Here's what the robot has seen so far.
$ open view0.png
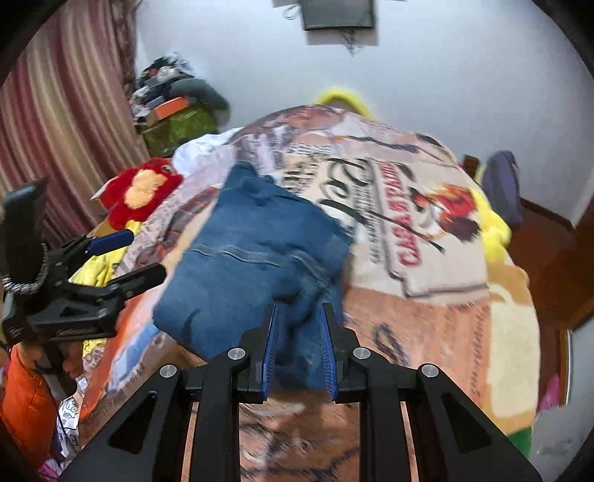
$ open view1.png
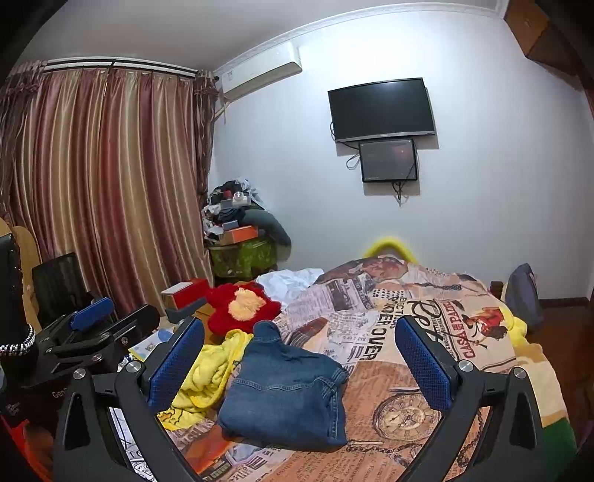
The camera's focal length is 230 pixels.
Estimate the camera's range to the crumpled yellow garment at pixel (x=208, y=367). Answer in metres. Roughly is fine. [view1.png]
The crumpled yellow garment at pixel (x=208, y=367) sits about 0.47 m away.
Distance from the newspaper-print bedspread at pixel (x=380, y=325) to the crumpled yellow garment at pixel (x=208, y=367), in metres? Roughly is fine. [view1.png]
Around 0.47 m, point to point.
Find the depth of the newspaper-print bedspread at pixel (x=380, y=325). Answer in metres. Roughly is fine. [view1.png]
The depth is 0.59 m.
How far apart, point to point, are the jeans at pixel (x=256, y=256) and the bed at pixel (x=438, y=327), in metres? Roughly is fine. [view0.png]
Looks like 0.25 m.
